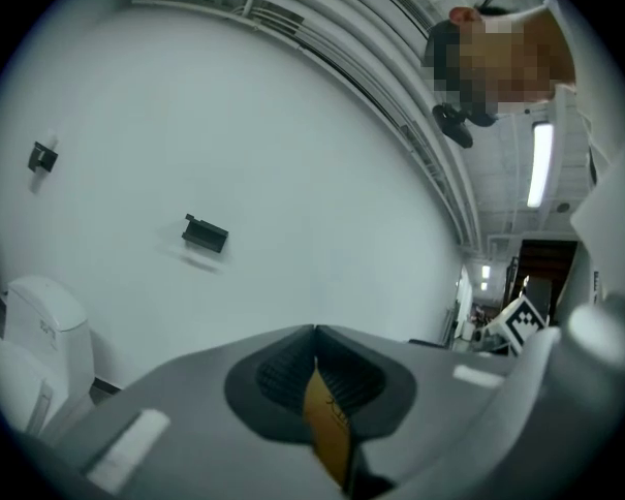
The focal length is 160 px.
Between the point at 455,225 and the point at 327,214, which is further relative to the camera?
the point at 455,225

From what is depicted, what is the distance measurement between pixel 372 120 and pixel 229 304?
1.735m

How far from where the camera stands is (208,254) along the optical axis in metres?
0.599

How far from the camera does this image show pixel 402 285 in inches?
52.04

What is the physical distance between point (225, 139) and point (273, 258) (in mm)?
627

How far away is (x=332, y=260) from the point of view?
908 millimetres

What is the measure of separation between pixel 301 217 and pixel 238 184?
13.75 inches

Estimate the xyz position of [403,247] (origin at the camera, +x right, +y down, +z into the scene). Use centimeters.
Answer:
(83.3, -2.3, 130.3)

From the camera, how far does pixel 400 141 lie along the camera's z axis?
131.0cm

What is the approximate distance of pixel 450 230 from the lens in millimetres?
2225

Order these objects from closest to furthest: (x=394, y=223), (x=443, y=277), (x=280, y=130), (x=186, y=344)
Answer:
1. (x=186, y=344)
2. (x=280, y=130)
3. (x=394, y=223)
4. (x=443, y=277)

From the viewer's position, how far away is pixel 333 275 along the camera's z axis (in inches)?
35.98

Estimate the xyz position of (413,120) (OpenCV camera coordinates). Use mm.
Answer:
(987, -1271, 1086)

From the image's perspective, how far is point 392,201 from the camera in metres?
1.199

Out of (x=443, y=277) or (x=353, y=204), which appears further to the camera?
(x=443, y=277)

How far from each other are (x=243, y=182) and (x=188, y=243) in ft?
1.196

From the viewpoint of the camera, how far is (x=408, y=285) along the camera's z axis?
1394mm

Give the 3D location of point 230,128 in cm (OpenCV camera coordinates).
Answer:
(-40.1, -59.6, 59.5)

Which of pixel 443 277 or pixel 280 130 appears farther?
pixel 443 277

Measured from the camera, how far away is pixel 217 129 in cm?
56.5

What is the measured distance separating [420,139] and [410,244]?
1118mm

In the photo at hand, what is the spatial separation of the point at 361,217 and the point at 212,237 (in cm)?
87.8

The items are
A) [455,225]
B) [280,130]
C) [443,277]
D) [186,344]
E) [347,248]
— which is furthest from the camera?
[455,225]
